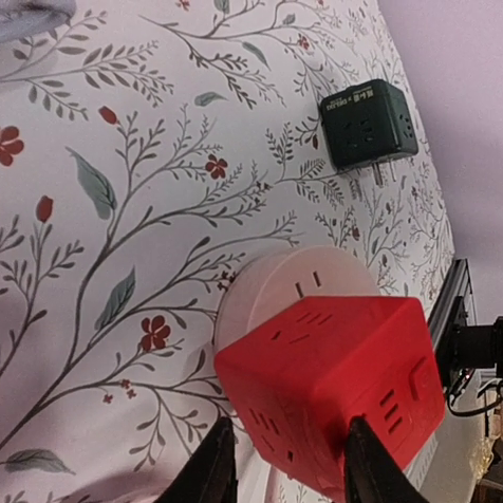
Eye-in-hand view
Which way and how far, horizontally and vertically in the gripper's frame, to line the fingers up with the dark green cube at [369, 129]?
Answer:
right 57 mm, then up 61 mm
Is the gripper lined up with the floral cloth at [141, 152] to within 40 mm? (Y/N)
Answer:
N
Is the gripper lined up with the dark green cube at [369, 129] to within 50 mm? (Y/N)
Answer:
N
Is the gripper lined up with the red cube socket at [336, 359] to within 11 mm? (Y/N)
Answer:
N
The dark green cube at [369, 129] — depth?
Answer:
about 247 mm
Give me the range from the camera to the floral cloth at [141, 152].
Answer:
about 144 mm
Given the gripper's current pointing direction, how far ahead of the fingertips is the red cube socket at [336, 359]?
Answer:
about 13 mm
